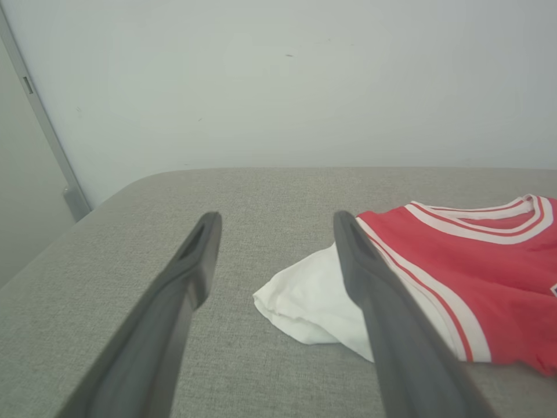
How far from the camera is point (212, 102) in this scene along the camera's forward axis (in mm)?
606

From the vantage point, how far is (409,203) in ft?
1.044

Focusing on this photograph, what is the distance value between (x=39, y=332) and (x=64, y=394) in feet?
0.246

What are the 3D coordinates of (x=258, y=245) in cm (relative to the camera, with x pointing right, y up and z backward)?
(-2.1, -3.8, -29.8)

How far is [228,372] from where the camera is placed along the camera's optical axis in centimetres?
19.8

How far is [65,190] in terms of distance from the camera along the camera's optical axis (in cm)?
76.3

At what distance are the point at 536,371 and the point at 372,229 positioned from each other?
0.156 metres

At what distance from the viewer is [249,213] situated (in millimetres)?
351

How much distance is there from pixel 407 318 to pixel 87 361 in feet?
0.811

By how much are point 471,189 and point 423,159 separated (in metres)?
0.260

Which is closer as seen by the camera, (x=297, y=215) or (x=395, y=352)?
(x=395, y=352)

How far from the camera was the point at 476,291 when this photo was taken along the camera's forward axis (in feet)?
0.627

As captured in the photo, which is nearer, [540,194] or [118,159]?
[540,194]

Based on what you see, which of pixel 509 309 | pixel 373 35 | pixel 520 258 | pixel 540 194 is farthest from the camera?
pixel 373 35

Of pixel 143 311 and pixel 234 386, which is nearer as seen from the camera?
pixel 143 311

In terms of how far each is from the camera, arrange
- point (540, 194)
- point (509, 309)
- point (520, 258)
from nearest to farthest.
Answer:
point (509, 309) → point (520, 258) → point (540, 194)

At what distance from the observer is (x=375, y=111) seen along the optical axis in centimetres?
55.9

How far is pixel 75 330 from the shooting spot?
238mm

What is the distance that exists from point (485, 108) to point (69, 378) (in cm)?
70.8

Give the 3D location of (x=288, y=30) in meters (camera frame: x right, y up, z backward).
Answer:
(0.017, 0.328, -0.508)

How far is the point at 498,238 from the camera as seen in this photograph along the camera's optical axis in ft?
0.857

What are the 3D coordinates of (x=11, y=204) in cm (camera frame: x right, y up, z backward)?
(-58.9, 1.1, -62.0)

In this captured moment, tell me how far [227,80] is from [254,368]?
53.7cm
